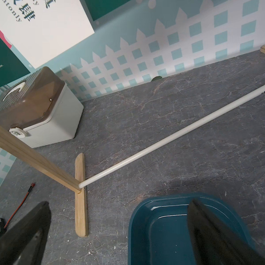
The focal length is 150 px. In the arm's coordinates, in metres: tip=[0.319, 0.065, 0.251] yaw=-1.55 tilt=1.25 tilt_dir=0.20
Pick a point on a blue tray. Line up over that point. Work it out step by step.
Blue tray: at (158, 230)
Spot straight below the gripper: (187, 251)
Offset right in the picture ≈ -0.043 m
Offset up in the picture ≈ 0.032 m
Picture right, in the arm's axes = (cos(yaw), sin(yaw)) = (cos(-1.55), sin(-1.55)) = (0.021, -1.000)
Picture up, in the arm's axes = (-sin(yaw), cos(yaw)) = (1.000, 0.021)
Move = offset right × picture right + offset up × picture up = -0.043 × (0.021, -1.000) + 0.032 × (1.000, 0.021) = (0.031, 0.044) m
New position = tip + move = (0.319, 0.065) + (0.031, 0.044) = (0.350, 0.109) m
Length of the move = √(0.031² + 0.044²) = 0.054 m
Lined up before moving (within 0.02 m)? 0.054 ≥ 0.02, so no
